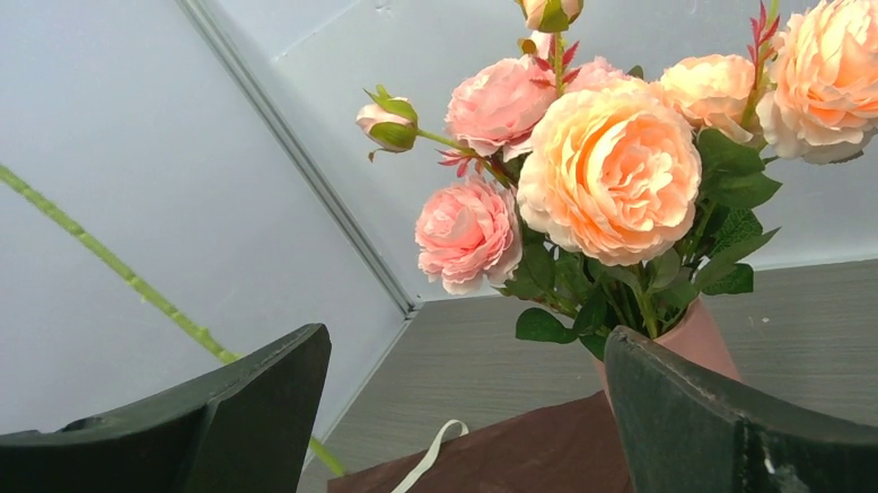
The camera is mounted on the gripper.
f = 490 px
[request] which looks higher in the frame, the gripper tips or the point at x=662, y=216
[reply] the point at x=662, y=216
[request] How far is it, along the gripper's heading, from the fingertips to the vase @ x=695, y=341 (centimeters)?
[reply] 9.5 cm
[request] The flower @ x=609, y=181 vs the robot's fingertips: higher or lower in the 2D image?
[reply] higher
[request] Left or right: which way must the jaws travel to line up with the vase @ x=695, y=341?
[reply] right
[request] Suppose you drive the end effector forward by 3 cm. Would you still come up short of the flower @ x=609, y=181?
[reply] yes
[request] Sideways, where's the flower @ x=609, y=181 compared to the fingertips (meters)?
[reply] right by 0.058 m
